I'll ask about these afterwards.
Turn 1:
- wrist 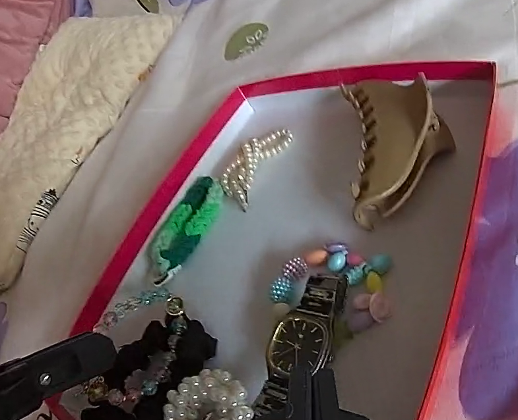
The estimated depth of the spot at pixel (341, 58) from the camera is 12.5 in.
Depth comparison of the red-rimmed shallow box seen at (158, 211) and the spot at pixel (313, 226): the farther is the red-rimmed shallow box seen at (158, 211).
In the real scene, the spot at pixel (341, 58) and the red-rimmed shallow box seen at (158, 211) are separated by 7.5 in, point to point.
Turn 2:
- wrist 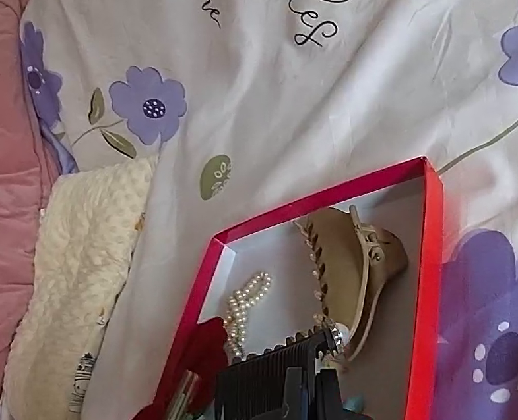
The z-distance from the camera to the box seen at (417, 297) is 6.9 in.
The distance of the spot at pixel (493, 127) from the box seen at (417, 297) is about 5.6 in.
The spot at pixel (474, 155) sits 9.4 in from the camera.
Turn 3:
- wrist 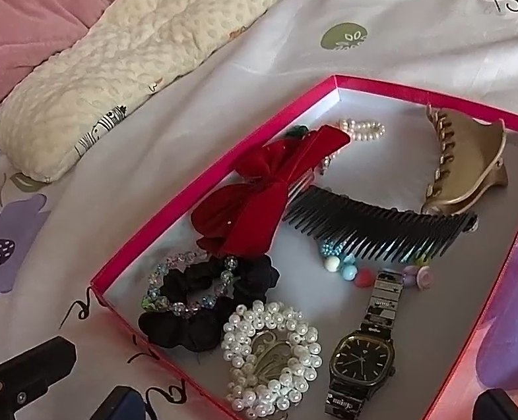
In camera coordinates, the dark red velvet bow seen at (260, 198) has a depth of 9.8 in.
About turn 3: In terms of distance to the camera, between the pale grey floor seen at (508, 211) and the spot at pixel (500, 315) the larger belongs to the pale grey floor seen at (508, 211).
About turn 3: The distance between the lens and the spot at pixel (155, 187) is 13.9 in.
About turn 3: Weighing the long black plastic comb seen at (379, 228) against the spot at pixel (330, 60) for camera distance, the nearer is the long black plastic comb seen at (379, 228).
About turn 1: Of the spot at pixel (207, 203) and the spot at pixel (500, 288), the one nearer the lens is the spot at pixel (500, 288).
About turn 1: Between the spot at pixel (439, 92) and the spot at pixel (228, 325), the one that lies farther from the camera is the spot at pixel (439, 92).
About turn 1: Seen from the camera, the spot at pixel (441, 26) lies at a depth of 11.1 in.
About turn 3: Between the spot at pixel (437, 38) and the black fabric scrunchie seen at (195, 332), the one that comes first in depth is the black fabric scrunchie seen at (195, 332).
